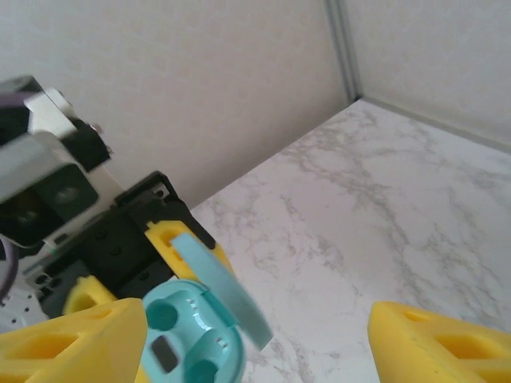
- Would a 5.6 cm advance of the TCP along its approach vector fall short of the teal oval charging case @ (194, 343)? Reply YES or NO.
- NO.
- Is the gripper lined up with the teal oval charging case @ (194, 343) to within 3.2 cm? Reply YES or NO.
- NO.
